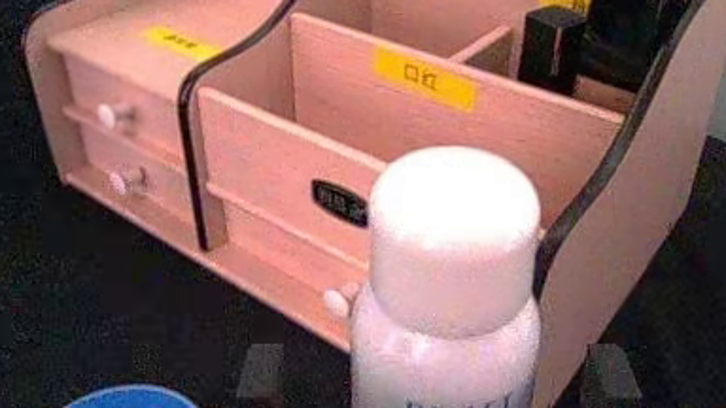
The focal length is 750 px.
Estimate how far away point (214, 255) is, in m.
0.34
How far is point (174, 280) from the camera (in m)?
0.34
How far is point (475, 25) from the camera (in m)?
0.35
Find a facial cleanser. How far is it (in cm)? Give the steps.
Location: (443, 339)
Edge pixels: (350, 336), (539, 336)
Span in pixels = 539 - 350 = 189 px
True span ≈ 4.1 cm
Distance = focal length · true span / span in pixels = 750 · 4.1 / 189 = 16.3 cm
